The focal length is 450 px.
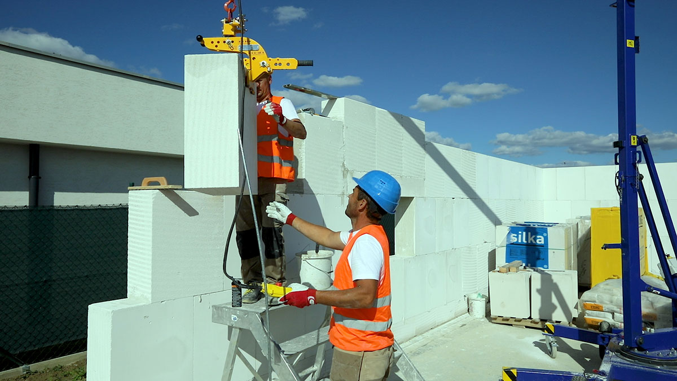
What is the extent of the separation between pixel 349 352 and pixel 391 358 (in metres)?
0.33

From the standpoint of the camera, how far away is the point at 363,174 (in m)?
5.30

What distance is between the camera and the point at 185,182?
9.00 ft

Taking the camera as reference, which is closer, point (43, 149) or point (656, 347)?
point (656, 347)

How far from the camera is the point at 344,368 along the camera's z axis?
8.16 ft

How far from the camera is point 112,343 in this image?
8.70 feet

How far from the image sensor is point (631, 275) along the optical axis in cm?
418

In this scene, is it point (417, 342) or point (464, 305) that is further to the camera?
point (464, 305)

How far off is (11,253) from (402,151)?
4913 mm

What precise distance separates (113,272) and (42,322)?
947mm

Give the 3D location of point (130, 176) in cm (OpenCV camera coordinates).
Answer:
(-374, -24, 812)

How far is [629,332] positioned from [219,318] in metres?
3.77

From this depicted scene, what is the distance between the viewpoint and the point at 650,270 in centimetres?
1081

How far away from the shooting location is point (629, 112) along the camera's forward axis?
4238 millimetres

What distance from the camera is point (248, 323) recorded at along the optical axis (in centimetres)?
274

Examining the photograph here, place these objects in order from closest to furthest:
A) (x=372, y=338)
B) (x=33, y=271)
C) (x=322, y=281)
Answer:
1. (x=372, y=338)
2. (x=322, y=281)
3. (x=33, y=271)

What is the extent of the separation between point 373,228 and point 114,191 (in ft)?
22.1

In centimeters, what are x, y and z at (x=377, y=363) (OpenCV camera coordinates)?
(21, 95, 248)

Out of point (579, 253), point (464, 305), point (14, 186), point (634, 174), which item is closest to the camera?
point (634, 174)

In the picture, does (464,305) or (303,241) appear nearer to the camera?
(303,241)

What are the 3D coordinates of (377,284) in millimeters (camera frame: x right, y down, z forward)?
(203, 487, 2340)

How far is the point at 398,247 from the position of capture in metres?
6.36

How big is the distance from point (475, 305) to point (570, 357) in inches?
76.2
